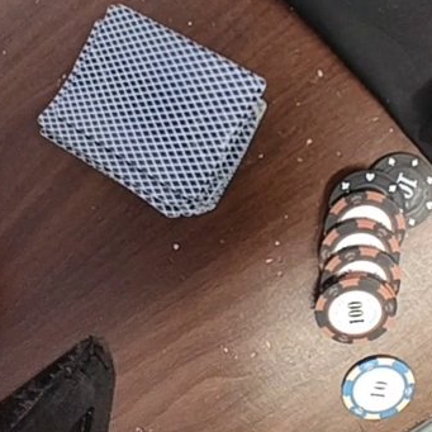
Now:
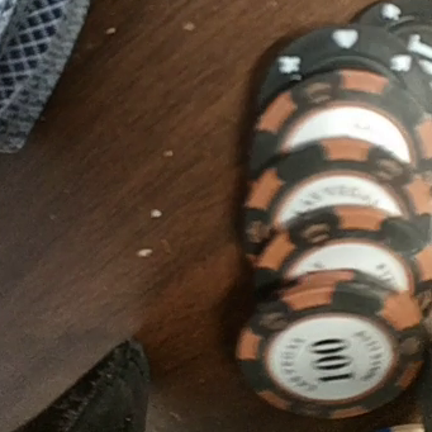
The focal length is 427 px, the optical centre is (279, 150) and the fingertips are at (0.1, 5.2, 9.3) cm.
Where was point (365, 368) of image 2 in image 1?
[370, 317]
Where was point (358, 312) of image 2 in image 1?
[368, 290]
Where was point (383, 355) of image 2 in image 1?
[377, 311]
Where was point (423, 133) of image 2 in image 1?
[398, 218]
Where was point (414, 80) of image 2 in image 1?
[397, 195]
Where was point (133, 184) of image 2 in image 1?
[267, 229]
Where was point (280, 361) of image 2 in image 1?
[333, 312]
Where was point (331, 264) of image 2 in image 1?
[356, 269]
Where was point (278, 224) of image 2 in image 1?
[334, 252]
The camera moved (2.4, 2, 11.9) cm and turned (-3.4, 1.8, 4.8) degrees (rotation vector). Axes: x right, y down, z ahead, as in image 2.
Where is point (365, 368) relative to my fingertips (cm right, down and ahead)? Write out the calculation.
In image 1: (370, 317)
Lens distortion: noticeable, but triangulation still works here
Without the rotation = (370, 317) rotated by (3.4, -1.8, -4.8) degrees = (367, 280)
Shift in y = 280 − 368 = -88 px
Pixels from centre = 280 − 150 = 130 px
Depth = (focal length × move down − pixels from centre × move ahead) / shift = (427 × 2 − 130 × 11.9) / (-88) = (854 − 1547) / (-88) = -693 / (-88) = 7.9 cm
Right of the camera ≈ 1.8 cm
Down from the camera ≈ 4.5 cm
Offset = (right, down, depth) − fingertips = (1.8, 4.5, 7.9) − (0.1, 5.2, 9.3) = (1.7, -0.7, -1.4) cm
If I closed now, would that point be between the fingertips? maybe
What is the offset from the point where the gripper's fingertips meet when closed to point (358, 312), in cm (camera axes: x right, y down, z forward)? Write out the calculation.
In image 1: (368, 290)
Lens distortion: too large to triangulate
Estimated depth ≈ 7.3 cm
Right of the camera ≈ 1.4 cm
Down from the camera ≈ 2.9 cm
Offset = (right, down, depth) − fingertips = (1.4, 2.9, 7.3) − (0.1, 5.2, 9.3) = (1.3, -2.3, -2.0) cm
If I closed now, would that point be between the fingertips? no
